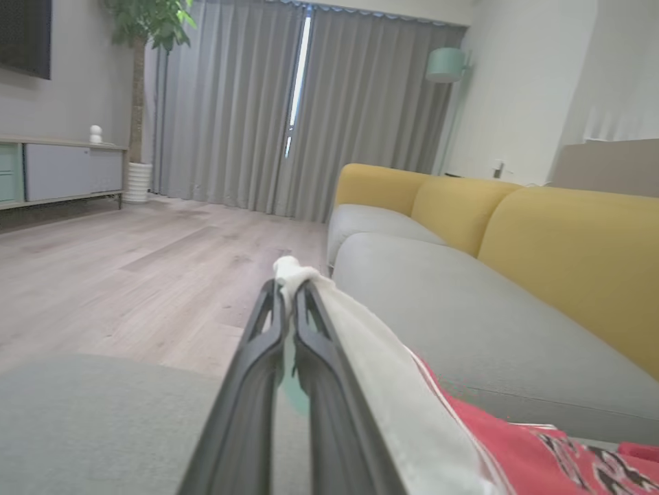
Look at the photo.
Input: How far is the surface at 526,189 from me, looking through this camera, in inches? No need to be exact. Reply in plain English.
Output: Seen from the camera, the surface at 526,189 lies at a depth of 57 inches.
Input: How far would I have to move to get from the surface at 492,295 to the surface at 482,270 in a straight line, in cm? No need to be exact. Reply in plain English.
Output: Measured point to point, the surface at 492,295 and the surface at 482,270 are 33 centimetres apart.
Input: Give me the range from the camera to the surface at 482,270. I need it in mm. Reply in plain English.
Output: From the viewpoint of this photo, the surface at 482,270 is 1213 millimetres away.
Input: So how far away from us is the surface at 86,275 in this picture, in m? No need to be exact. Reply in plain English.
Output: Looking through the camera, the surface at 86,275 is about 1.31 metres away.
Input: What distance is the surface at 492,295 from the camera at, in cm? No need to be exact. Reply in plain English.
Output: Seen from the camera, the surface at 492,295 lies at a depth of 90 centimetres.
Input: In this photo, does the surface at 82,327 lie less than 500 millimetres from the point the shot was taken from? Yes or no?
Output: no
